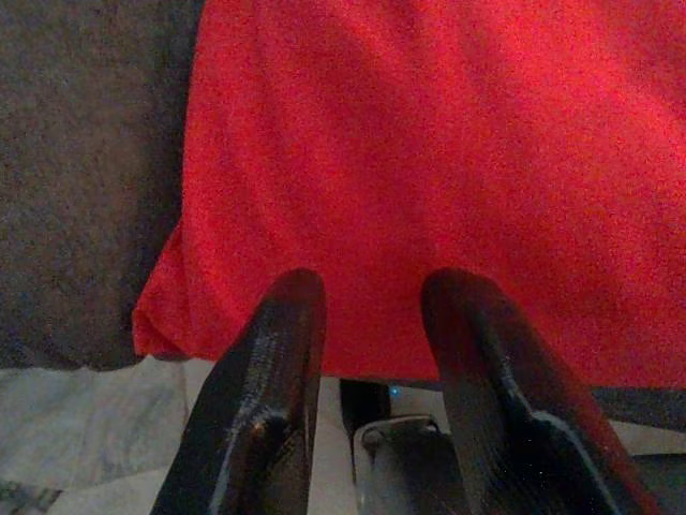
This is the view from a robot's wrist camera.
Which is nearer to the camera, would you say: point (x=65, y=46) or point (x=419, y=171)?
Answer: Point (x=419, y=171).
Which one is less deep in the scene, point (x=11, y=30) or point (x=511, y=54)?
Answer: Point (x=511, y=54).
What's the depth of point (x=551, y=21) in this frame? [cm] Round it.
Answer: Approx. 10 centimetres.
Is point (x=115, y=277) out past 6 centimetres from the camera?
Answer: Yes.
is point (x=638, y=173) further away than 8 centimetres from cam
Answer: Yes.
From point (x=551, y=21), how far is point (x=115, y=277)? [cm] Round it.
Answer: Approx. 15 centimetres.
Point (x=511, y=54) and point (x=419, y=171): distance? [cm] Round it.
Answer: Approx. 3 centimetres.
